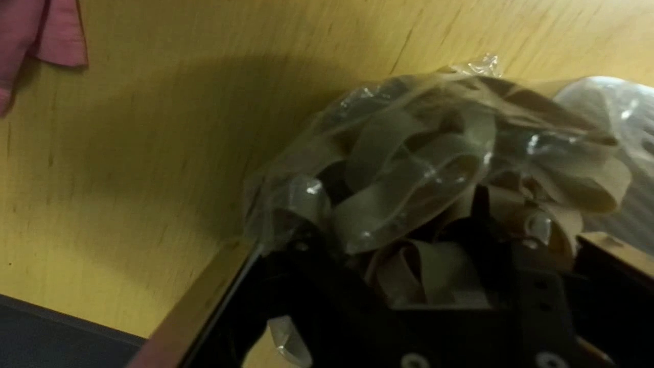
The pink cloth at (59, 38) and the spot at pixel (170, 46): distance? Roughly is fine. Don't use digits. Sixty-nine millimetres.
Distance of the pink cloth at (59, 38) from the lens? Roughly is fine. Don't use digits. Two hundred thirty-four millimetres.
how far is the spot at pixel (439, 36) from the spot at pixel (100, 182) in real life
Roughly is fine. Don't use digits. Two hundred sixty-three millimetres.
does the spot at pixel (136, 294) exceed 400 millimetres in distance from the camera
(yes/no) No.
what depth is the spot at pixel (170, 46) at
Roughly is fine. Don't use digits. Two hundred thirty-six millimetres.
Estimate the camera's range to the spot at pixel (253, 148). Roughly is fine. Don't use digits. Two hundred sixty-four millimetres.
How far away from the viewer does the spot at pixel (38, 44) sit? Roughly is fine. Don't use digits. Two hundred thirty-six millimetres.
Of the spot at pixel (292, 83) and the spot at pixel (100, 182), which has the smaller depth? The spot at pixel (292, 83).
